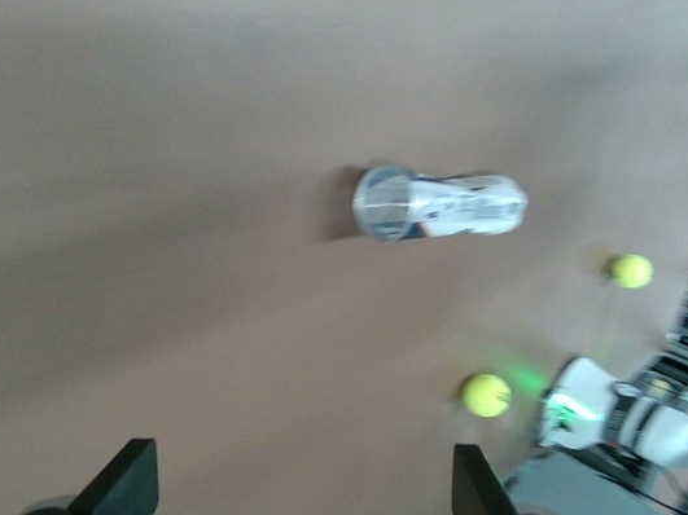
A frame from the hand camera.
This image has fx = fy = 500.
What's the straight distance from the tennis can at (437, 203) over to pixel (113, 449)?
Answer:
Roughly 37.1 centimetres.
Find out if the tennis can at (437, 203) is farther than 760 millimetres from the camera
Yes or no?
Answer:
No.
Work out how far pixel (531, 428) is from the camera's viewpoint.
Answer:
Roughly 104.7 centimetres.
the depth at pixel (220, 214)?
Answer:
Roughly 42.8 centimetres.
